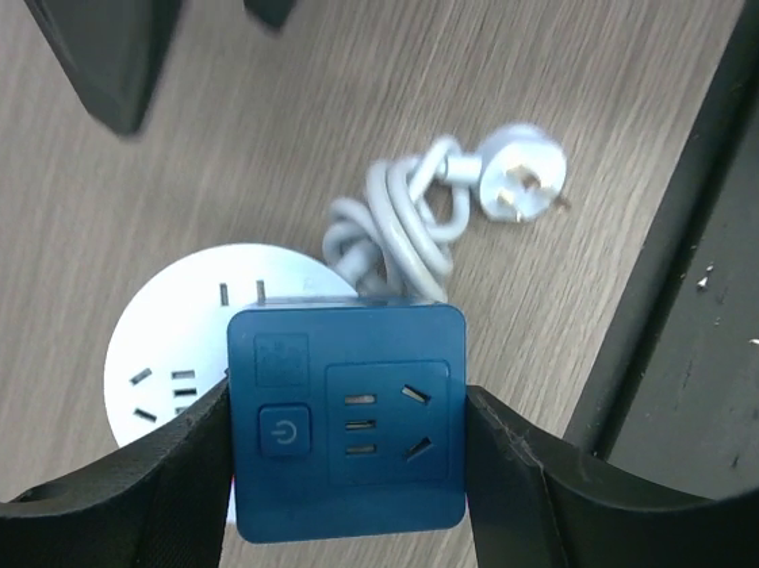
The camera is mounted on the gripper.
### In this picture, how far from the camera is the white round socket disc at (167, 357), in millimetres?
182 millimetres

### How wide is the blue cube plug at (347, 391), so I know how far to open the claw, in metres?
0.056 metres

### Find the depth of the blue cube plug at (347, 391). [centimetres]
12.7 centimetres

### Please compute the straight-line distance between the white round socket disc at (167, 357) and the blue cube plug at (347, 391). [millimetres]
85 millimetres

